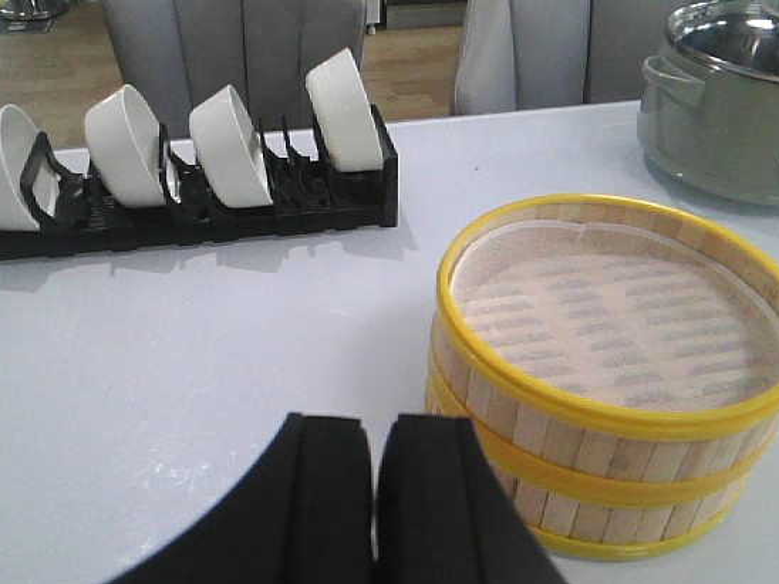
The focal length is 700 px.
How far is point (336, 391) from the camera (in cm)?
53.6
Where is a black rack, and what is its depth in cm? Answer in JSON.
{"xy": [316, 198], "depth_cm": 71.0}
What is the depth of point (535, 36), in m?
1.02
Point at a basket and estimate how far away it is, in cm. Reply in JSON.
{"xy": [623, 348], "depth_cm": 43.7}
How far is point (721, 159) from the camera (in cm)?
69.7
